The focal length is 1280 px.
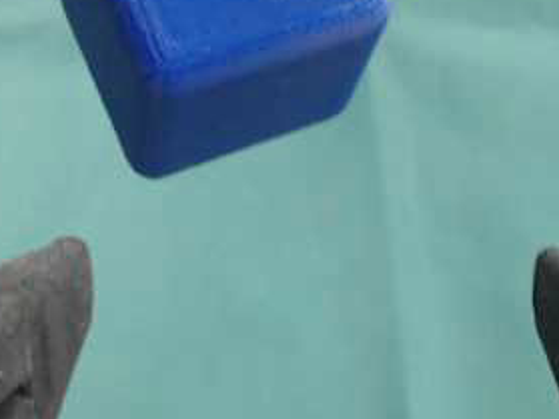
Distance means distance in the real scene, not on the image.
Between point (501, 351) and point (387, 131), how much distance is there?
4.85 inches

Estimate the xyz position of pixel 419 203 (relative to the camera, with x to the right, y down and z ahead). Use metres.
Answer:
(0.061, -0.003, 0.553)

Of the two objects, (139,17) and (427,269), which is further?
(427,269)

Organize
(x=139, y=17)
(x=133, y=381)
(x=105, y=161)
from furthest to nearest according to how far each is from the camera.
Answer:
(x=105, y=161), (x=133, y=381), (x=139, y=17)

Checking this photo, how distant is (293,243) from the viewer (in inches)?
21.11

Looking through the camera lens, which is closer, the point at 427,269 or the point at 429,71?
the point at 427,269

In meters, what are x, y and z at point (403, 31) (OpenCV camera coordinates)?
(0.061, -0.087, 0.622)

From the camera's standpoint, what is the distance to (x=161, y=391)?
0.488m

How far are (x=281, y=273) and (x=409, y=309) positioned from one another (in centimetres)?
5.5

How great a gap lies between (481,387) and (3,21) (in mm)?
291

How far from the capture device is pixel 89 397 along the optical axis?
19.11 inches

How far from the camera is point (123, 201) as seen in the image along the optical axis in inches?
21.55

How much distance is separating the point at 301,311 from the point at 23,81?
0.587 feet

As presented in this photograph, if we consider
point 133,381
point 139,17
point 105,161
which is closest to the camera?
point 139,17

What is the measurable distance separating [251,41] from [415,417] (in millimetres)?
321

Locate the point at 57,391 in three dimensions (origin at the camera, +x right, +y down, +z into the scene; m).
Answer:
(-0.026, 0.021, 0.150)

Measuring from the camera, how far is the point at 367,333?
1.669 ft

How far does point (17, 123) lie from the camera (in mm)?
574

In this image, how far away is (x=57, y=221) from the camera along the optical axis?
0.539m

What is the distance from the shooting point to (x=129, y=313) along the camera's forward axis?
0.511 m

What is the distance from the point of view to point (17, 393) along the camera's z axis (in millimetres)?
139

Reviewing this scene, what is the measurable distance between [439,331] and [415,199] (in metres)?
0.069
